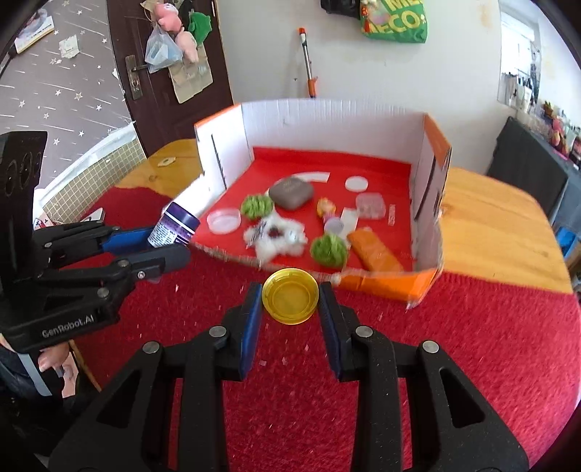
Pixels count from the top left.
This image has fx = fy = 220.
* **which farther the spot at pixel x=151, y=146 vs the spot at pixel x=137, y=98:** the spot at pixel x=151, y=146
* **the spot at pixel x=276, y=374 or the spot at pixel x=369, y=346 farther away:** the spot at pixel x=276, y=374
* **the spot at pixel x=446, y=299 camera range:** 180 mm
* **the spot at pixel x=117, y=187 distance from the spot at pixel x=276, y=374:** 538 mm
